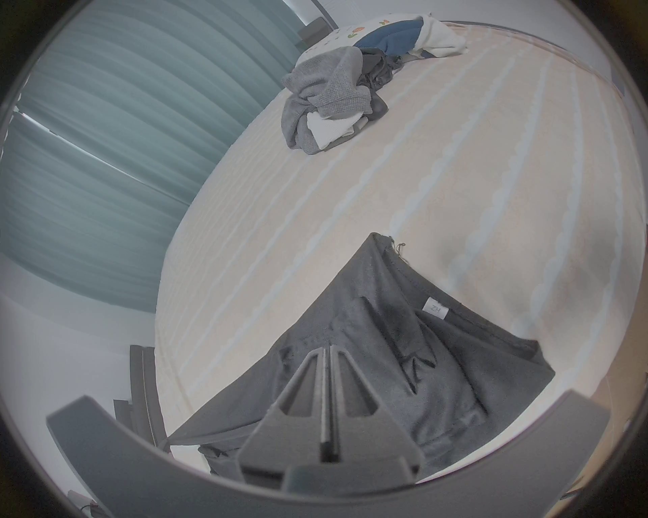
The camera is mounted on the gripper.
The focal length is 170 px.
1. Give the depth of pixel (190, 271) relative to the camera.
517 millimeters
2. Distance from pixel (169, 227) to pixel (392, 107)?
1864 millimeters
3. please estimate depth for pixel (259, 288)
267 millimeters
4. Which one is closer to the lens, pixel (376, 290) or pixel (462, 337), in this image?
pixel (462, 337)
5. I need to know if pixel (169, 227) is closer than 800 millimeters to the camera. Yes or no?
no
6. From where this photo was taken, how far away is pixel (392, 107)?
236 millimeters
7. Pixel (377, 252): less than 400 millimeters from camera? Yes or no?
yes
